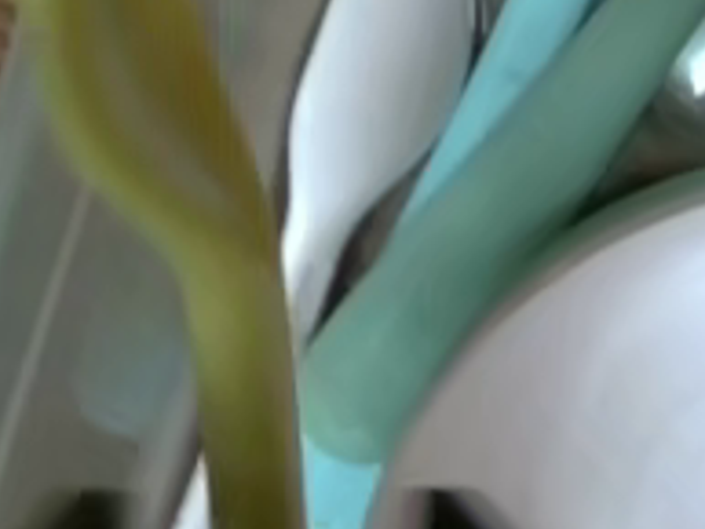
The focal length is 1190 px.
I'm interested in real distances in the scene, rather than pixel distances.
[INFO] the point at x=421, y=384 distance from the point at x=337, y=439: 1.8 centimeters
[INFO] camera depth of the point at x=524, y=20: 19.0 centimeters
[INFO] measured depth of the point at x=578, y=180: 19.2 centimeters
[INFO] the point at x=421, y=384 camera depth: 19.8 centimeters
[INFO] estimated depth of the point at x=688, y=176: 19.4 centimeters
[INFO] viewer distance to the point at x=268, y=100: 20.1 centimeters
